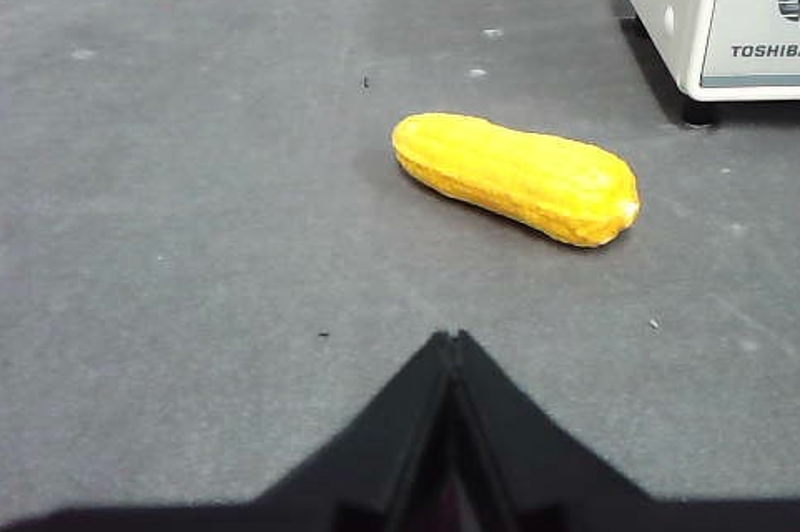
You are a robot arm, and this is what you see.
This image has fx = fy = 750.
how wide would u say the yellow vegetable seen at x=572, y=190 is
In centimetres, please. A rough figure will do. roughly 4 cm
